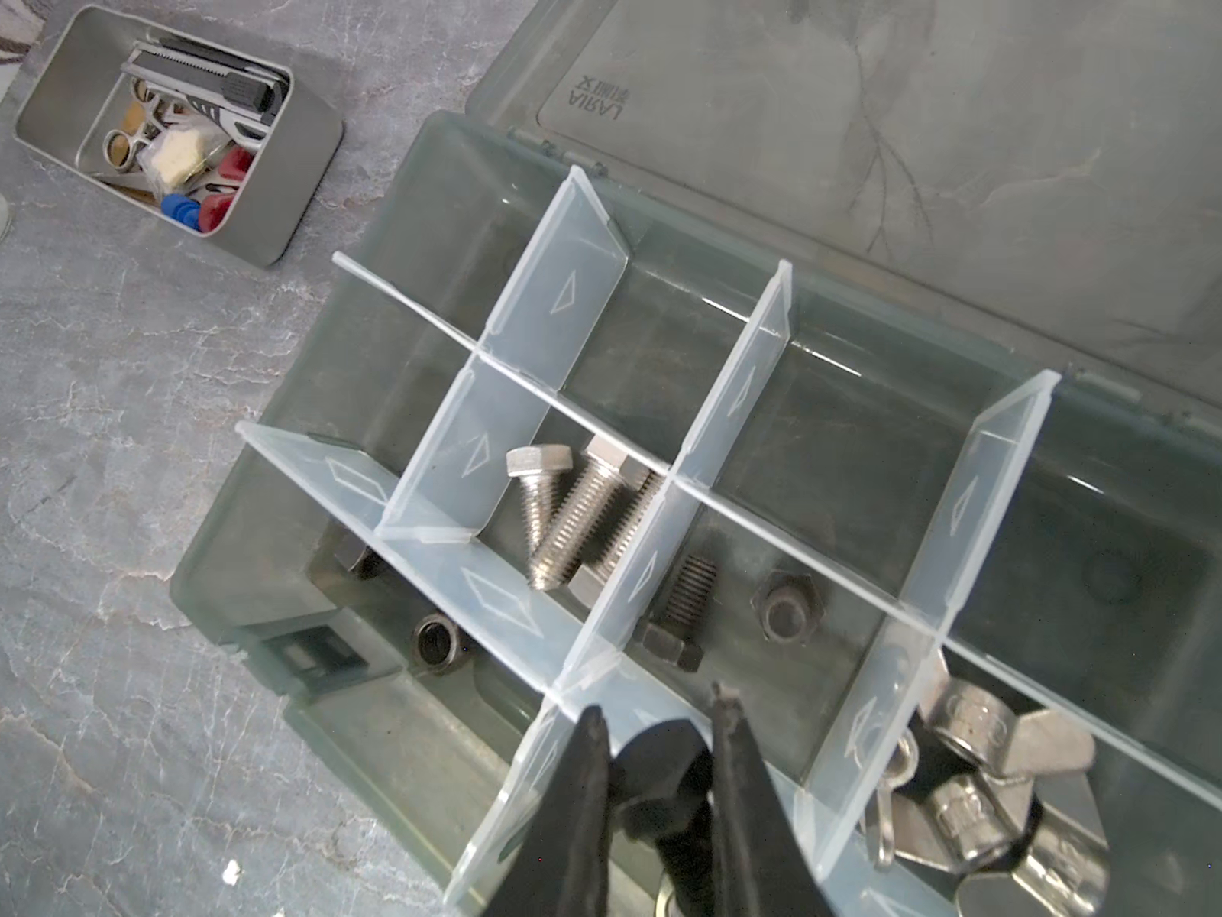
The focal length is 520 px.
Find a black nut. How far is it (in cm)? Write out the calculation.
Position in the image: (786, 600)
Edge pixels: (758, 619), (818, 593)
Span in pixels = sqrt((818 - 758)**2 + (619 - 593)**2) = 65 px
Physical span ~ 2.1 cm
Distance from the camera = focal length * physical span / span in pixels = 520 * 2.1 / 65 = 16.8 cm
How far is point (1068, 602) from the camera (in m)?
0.156
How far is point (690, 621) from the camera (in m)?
0.174
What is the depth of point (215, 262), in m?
0.286
